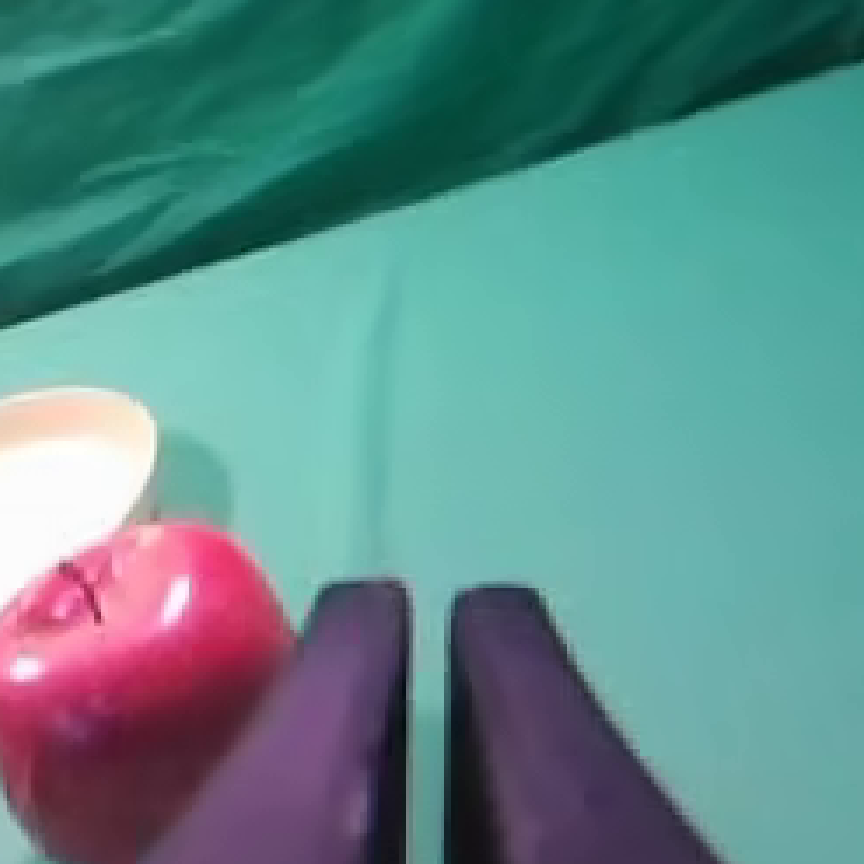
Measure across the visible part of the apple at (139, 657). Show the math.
Real size ≈ 7.6 cm
Opposite edges: (12, 802), (241, 543)
Size in the image = sqrt((241 - 12)^2 + (802 - 543)^2) = 346 px
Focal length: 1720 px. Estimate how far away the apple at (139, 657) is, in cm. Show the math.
Depth = focal length * real size / size in the image = 1720 * 7.6 / 346 = 37.8 cm
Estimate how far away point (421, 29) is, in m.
0.752
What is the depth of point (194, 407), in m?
0.641
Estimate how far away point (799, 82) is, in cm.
71.3
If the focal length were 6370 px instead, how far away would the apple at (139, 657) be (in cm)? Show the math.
Depth = focal length * real size / size in the image = 6370 * 7.6 / 346 = 139.9 cm
